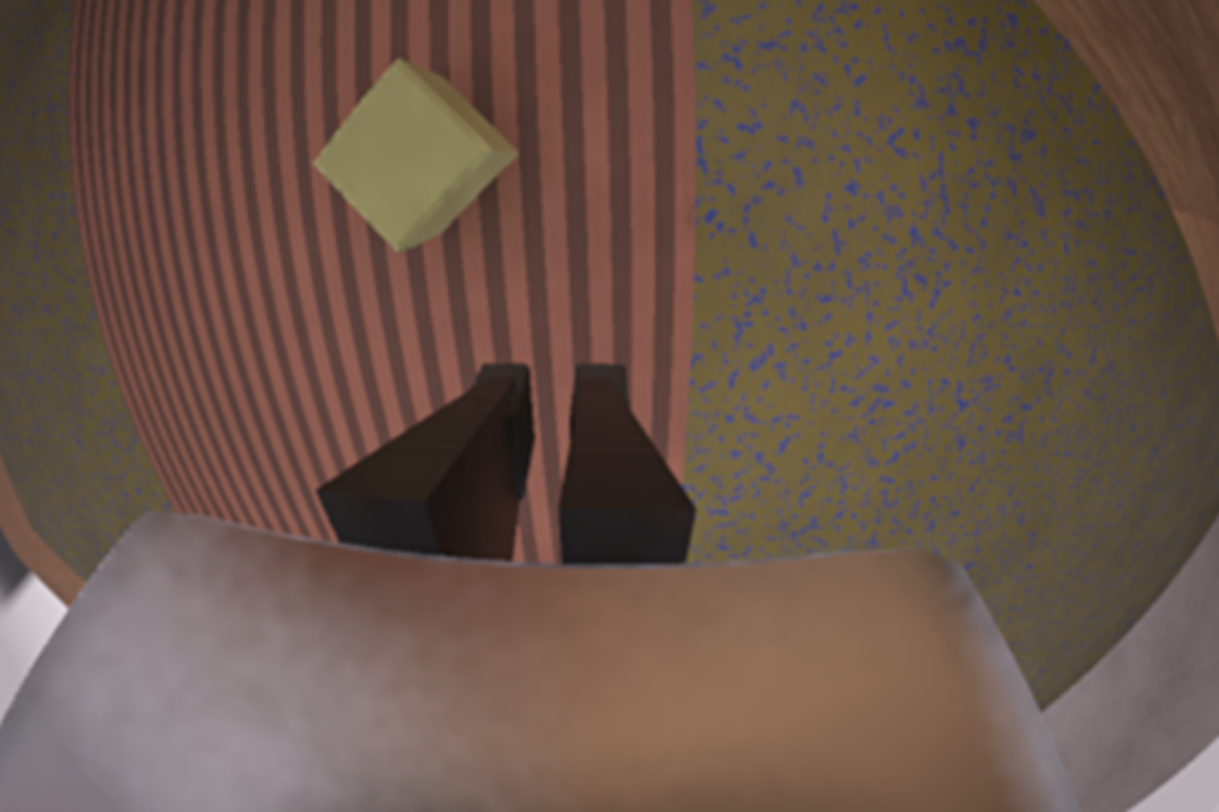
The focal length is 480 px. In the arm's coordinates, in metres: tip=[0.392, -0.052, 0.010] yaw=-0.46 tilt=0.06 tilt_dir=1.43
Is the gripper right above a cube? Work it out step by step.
Cube: pixel (413, 155)
Spot straight below the gripper: (569, 338)
Offset right in the picture ≈ -0.031 m
Offset up in the picture ≈ 0.054 m
Picture right, in the arm's axes = (cos(yaw), sin(yaw)) = (cos(-0.46), sin(-0.46)) = (0.896, -0.444)
Picture up, in the arm's axes = (-sin(yaw), cos(yaw)) = (0.444, 0.896)
Move = offset right × picture right + offset up × picture up = -0.031 × (0.896, -0.444) + 0.054 × (0.444, 0.896) = (-0.004, 0.062) m
New position = tip + move = (0.392, -0.052) + (-0.004, 0.062) = (0.388, 0.010) m
Length of the move = √((-0.004)² + 0.062²) = 0.062 m
Lined up (within 0.02 m)? 0.062 ≥ 0.02, so no
